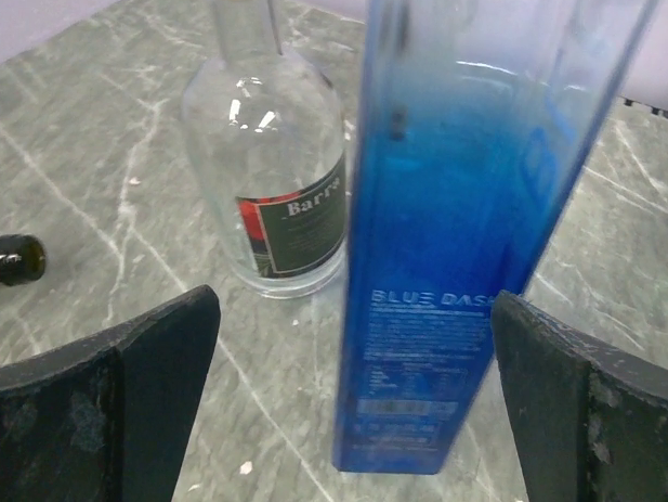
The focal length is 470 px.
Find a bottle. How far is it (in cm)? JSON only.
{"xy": [263, 123], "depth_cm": 23.9}
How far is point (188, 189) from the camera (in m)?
0.405
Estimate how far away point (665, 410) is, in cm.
6.6
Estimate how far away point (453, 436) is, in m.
0.225
